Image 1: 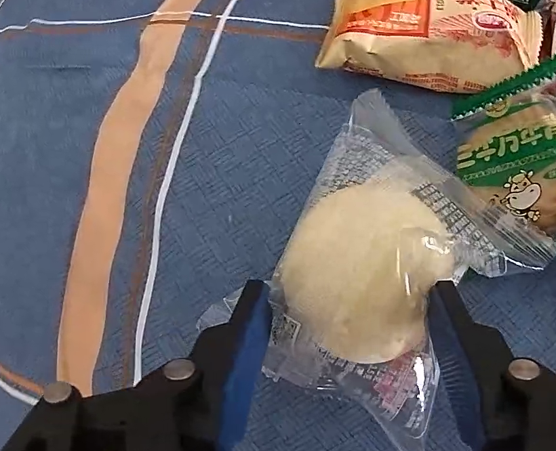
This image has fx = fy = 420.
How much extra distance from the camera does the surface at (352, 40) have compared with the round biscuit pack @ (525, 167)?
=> 0.030 m
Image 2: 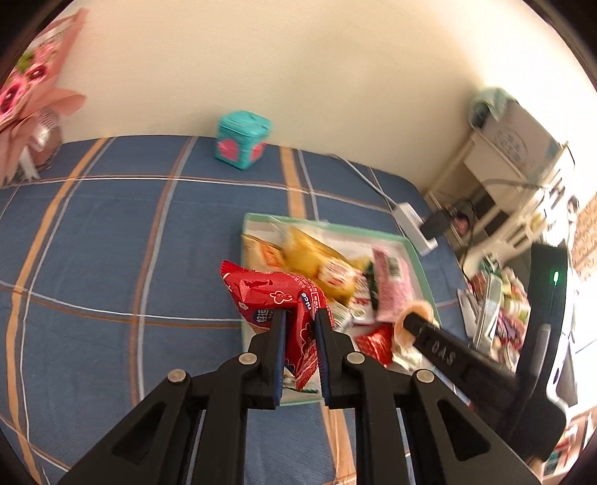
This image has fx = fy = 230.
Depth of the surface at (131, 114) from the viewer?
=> 0.314 m
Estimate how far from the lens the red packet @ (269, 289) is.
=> 0.117 m
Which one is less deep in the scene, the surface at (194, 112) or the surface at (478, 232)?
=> The surface at (194, 112)
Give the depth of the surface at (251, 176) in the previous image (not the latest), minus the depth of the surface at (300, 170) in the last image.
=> -0.263 m
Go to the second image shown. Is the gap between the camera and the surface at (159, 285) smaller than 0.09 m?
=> No
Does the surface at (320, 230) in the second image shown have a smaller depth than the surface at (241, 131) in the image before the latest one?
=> No
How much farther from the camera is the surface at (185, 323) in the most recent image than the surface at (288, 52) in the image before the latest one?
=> 0.032 m
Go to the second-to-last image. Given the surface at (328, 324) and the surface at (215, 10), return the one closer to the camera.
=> The surface at (328, 324)
